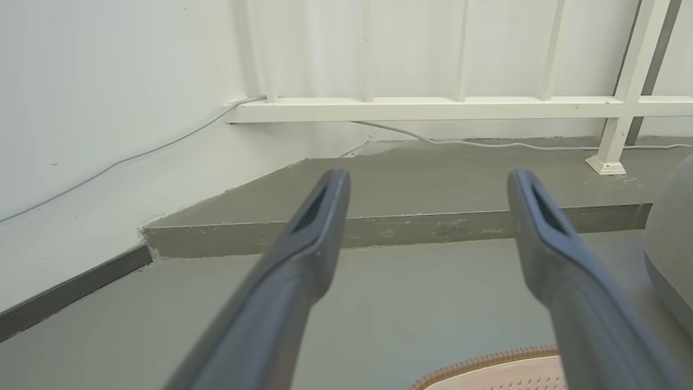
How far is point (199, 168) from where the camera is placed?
2.634 feet

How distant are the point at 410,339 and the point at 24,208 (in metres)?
0.598

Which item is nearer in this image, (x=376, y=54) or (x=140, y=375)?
(x=140, y=375)

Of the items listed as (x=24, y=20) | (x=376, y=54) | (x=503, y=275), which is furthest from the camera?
(x=376, y=54)

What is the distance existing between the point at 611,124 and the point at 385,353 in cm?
69.2

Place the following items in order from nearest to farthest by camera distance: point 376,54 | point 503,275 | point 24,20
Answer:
point 24,20 < point 503,275 < point 376,54

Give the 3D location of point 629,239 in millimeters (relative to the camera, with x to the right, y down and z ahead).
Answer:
(592, 99, 758)

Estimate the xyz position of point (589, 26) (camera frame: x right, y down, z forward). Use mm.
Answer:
(606, -422, 878)

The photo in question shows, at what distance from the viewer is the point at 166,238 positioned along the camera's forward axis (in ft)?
2.611

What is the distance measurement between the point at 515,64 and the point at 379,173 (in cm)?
46.0

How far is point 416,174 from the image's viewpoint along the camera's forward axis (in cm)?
89.0

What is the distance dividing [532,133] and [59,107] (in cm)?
98.3

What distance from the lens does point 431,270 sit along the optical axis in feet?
2.450

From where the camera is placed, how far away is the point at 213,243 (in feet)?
2.629

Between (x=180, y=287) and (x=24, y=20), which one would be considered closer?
(x=24, y=20)

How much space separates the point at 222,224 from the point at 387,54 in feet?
1.780

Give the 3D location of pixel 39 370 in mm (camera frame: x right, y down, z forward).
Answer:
(-437, 250, 643)

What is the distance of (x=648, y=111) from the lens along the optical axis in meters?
0.766

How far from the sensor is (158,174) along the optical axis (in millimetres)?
753

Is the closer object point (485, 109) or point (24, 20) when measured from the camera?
point (24, 20)

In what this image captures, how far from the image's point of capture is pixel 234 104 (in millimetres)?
789

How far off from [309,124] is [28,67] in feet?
1.659

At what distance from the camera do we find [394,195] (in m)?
0.826
